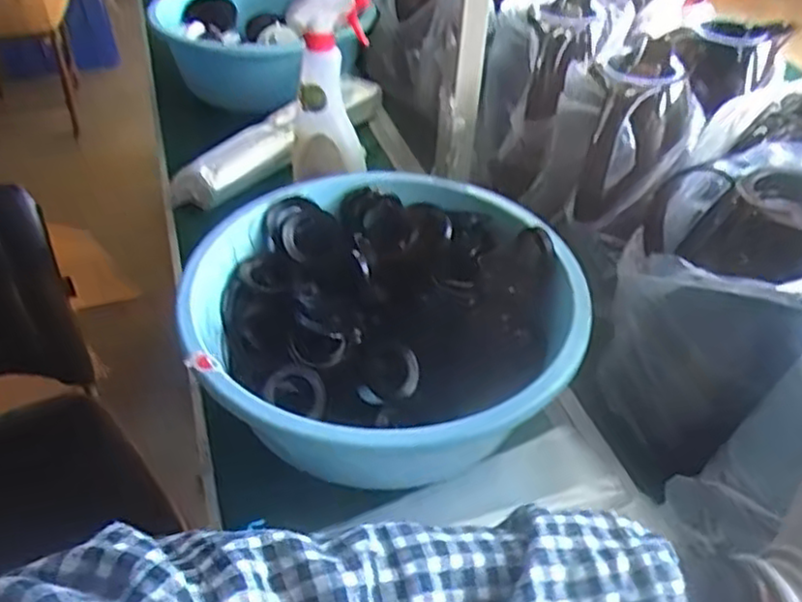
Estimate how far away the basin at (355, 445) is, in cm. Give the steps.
Edge pixels: (176, 324), (591, 324)
True size ≈ 40.2 cm
Apparent size = 591 − 176 = 415 px
Focal length ≈ 710 px
Depth = focal length × true size / apparent size = 710 × 40.2 / 415 = 68.8 cm
